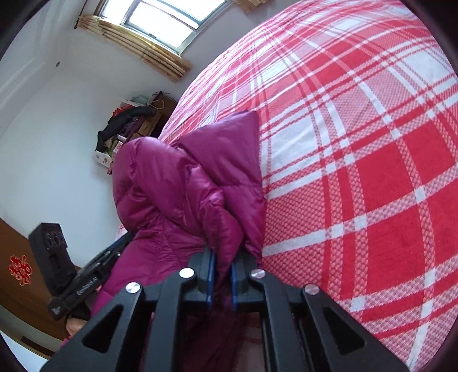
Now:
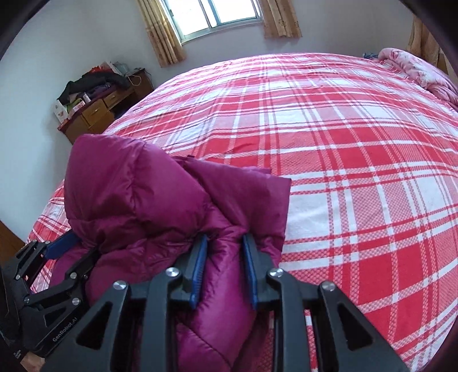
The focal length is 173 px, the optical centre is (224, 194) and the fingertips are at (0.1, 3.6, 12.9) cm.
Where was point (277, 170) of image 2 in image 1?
[266, 118]
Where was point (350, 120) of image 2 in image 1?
[323, 44]
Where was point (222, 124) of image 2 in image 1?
[224, 105]
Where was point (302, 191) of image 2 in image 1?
[288, 123]
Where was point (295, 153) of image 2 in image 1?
[279, 97]
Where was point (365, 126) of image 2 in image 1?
[338, 41]
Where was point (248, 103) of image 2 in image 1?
[241, 78]
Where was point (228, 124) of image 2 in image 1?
[228, 103]
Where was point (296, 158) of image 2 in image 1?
[280, 100]
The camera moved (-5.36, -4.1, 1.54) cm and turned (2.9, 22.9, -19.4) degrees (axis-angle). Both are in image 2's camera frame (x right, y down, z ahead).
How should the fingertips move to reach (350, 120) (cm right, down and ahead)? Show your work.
Same point in image 1: (323, 44)
Lens distortion: too large to triangulate
Estimated depth ≈ 18.1 cm
Right of the camera ≈ 17.8 cm
Down from the camera ≈ -10.5 cm
Offset = (right, down, depth) - fingertips = (17.8, -10.5, 18.1) - (0.1, 3.6, 12.9) = (17.7, -14.1, 5.2) cm
Between the fingers? no
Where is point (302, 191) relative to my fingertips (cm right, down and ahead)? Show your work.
Same point in image 1: (288, 123)
Lens distortion: significant, but it mostly cancels in the depth
With the camera's turn undone = (288, 123) rotated by (-2.9, -22.9, 19.4) degrees = (233, 150)
Disparity in x = 233 - 302 = -69 px
Pixels from centre = 233 - 224 = 9 px
Depth = (focal length * move right - pixels from centre * move ahead) / disparity = (173 * (-5.36) - 9 * 1.54) / (-69) = (-927.28 - 13.86) / (-69) = -941.14 / (-69) = 13.6 cm
Right of the camera ≈ 6.6 cm
Down from the camera ≈ -0.2 cm
Offset = (right, down, depth) - fingertips = (6.6, -0.2, 13.6) - (0.1, 3.6, 12.9) = (6.5, -3.8, 0.7) cm
Between the fingers? no
